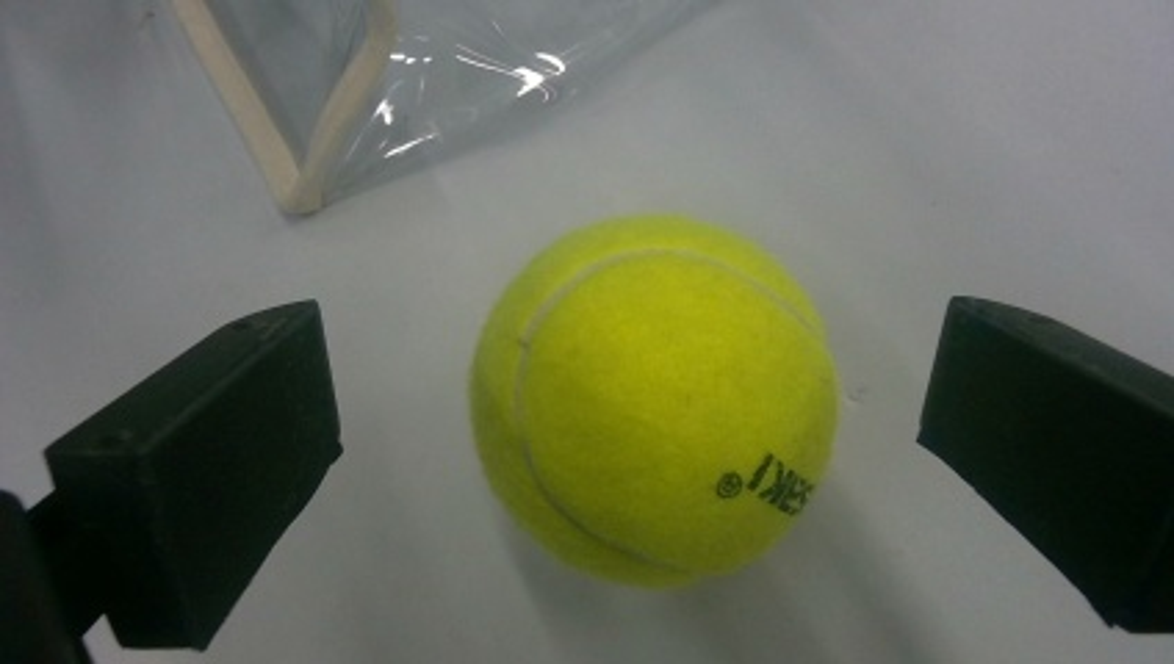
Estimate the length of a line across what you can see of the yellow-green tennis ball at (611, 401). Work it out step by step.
Physical size ~ 5.9 cm
Opposite edges: (472, 401), (834, 401)
Size in the image = 834 - 472 = 362 px
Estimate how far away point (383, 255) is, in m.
0.170
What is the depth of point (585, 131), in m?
0.176
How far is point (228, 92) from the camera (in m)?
0.193
